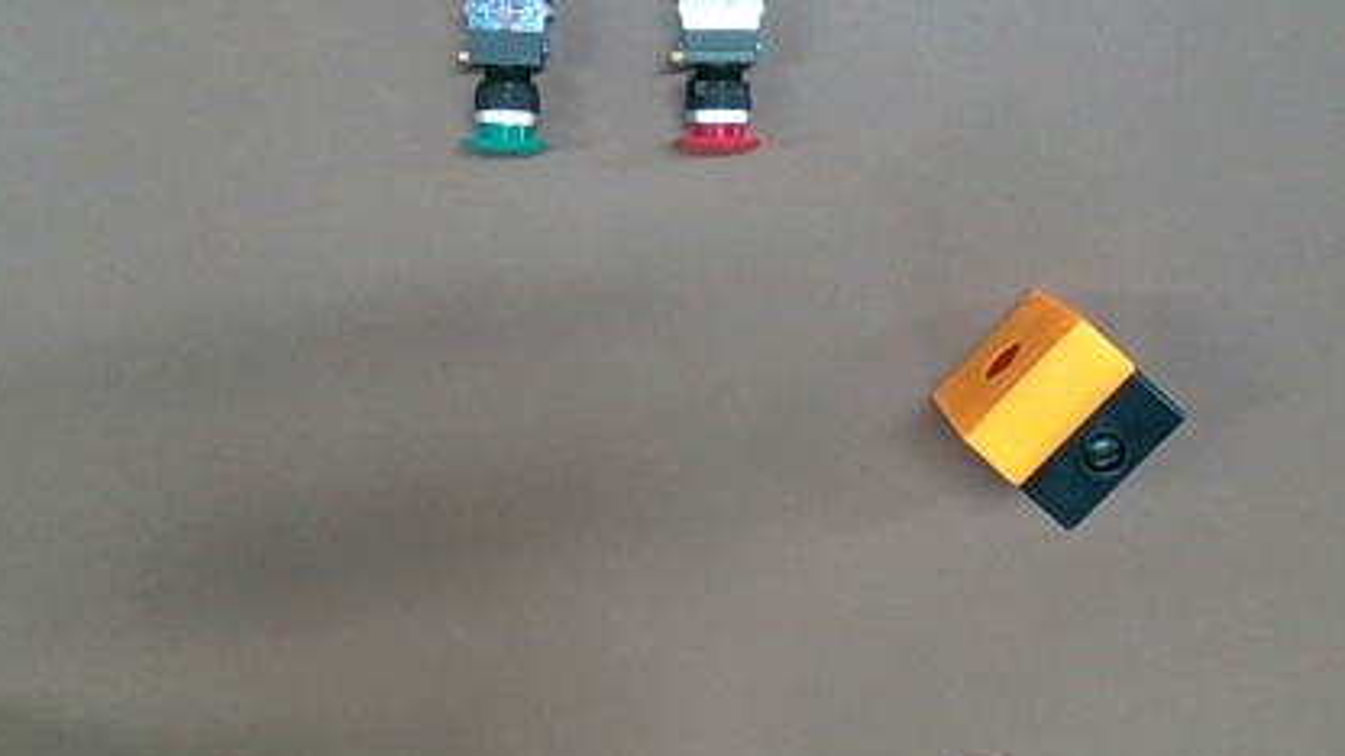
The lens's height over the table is 23.1 in.
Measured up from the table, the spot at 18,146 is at 0.0 in.
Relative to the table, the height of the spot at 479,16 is 1.1 in.
